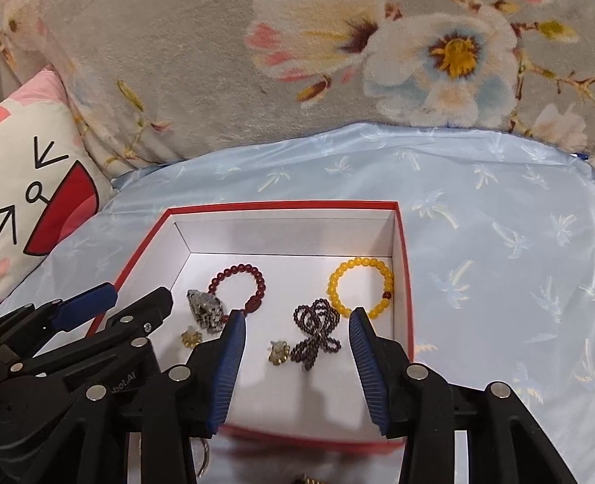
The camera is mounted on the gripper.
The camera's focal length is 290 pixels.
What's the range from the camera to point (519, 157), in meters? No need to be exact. 0.32 m
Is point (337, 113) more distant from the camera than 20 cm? yes
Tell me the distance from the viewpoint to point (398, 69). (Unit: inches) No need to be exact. 12 in
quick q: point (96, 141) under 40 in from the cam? yes
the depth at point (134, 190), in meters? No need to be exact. 0.43 m
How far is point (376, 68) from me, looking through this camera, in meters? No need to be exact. 0.31 m
